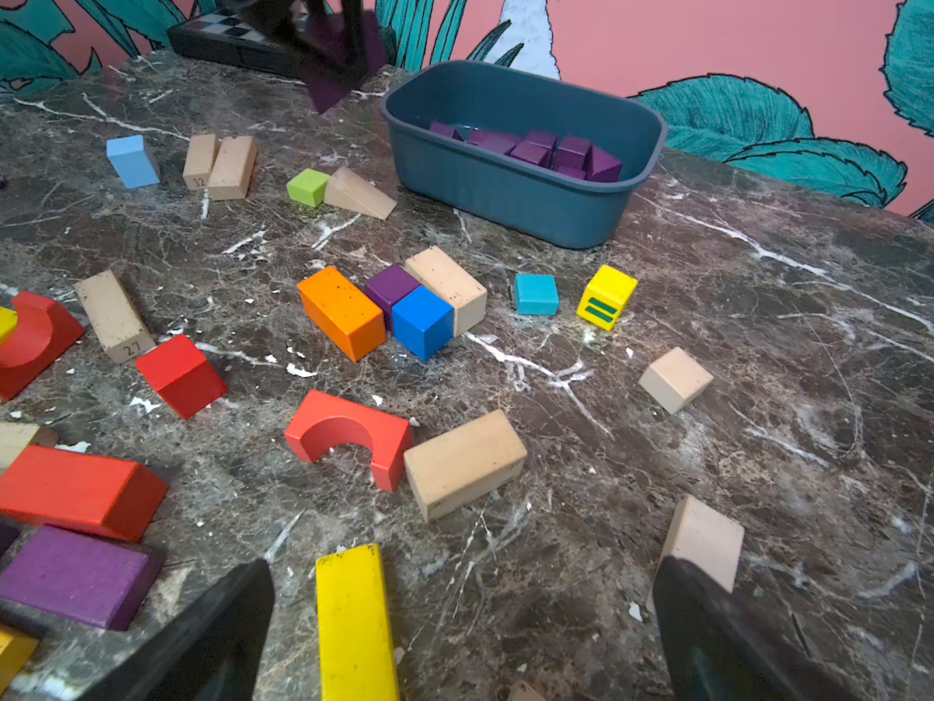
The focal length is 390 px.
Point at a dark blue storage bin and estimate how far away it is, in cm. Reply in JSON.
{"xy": [471, 93], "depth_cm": 43.4}
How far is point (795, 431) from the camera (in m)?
0.255
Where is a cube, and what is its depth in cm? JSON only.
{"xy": [179, 373], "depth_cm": 22.4}
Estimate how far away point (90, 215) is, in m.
0.349
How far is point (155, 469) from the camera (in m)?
0.223
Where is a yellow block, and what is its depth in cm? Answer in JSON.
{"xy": [354, 626], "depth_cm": 17.2}
